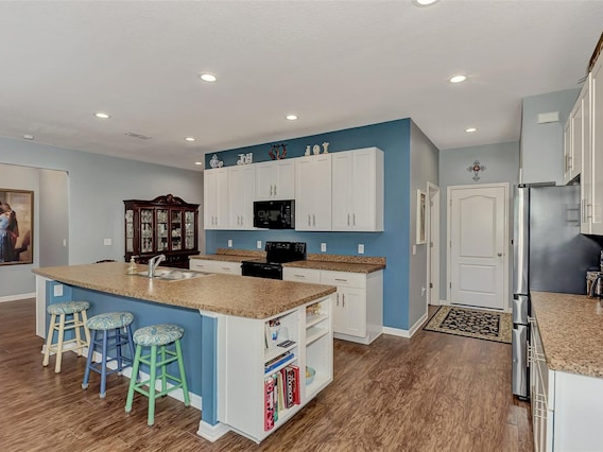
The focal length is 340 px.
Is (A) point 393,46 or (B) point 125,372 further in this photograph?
(B) point 125,372

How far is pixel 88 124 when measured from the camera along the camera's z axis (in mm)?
4547

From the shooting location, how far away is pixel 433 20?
2.13m

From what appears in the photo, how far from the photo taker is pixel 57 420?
2517 mm

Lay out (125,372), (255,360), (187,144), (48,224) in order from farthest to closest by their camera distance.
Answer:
(48,224), (187,144), (125,372), (255,360)

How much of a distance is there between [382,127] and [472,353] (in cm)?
287

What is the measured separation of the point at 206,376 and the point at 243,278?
103cm

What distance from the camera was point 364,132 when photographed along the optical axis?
4.51 m

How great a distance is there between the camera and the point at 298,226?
479 centimetres

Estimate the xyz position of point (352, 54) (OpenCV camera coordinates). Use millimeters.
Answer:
(391, -1295, 2564)

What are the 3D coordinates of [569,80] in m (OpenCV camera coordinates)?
(2.37, -1.29, 2.94)

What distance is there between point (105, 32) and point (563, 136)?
3.92 meters

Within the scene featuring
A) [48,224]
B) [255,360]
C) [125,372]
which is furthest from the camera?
[48,224]

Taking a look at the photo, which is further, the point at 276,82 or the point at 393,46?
the point at 276,82

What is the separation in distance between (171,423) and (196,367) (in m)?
0.40

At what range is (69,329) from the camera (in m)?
3.59

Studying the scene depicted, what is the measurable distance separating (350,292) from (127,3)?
130 inches

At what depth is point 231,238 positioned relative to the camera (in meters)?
6.10

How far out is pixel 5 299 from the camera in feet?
20.9

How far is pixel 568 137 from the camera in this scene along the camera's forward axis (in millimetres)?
2823

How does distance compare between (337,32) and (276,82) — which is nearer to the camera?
(337,32)

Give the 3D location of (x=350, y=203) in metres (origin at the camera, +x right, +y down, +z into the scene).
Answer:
(0.63, -0.29, 4.30)

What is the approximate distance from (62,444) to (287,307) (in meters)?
1.71
